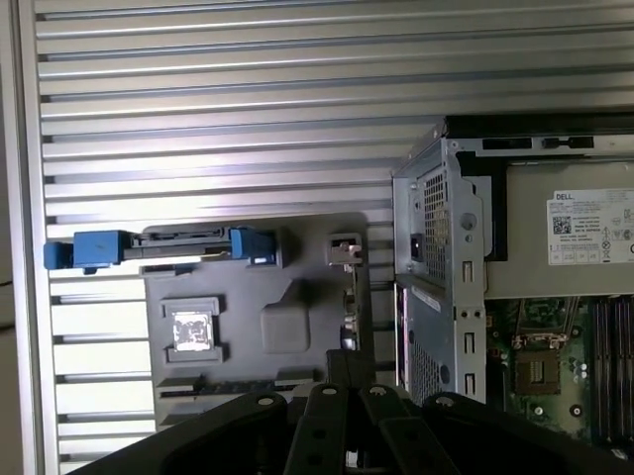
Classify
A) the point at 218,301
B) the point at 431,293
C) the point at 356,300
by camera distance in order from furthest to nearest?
the point at 218,301, the point at 356,300, the point at 431,293

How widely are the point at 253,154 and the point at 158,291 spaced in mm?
160

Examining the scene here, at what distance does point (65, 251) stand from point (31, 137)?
9.27 inches

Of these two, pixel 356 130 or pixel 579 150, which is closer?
pixel 579 150

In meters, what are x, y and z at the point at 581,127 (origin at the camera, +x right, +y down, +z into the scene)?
(0.142, -0.062, 0.209)

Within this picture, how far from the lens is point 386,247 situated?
14.88 inches

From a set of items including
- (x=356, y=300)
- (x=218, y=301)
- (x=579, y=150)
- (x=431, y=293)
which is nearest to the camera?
(x=579, y=150)

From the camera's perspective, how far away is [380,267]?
1.241 feet

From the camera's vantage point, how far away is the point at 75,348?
0.384 meters

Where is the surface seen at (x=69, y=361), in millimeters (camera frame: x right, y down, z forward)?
(-246, 119, 384)

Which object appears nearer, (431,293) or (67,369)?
(431,293)

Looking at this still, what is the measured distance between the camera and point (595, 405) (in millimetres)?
363

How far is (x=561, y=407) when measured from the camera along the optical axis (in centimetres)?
36.6

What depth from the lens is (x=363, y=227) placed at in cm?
37.6

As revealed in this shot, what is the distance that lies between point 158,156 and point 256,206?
10.8 centimetres

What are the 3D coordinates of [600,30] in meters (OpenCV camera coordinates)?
(0.271, -0.203, 0.371)

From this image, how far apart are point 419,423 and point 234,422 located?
0.045 meters

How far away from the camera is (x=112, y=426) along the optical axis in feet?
1.262

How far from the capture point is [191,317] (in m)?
0.363

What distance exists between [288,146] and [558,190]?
9.31 inches

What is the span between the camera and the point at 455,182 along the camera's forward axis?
0.207 metres

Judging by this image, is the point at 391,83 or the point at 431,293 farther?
the point at 391,83

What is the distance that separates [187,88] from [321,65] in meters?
0.132
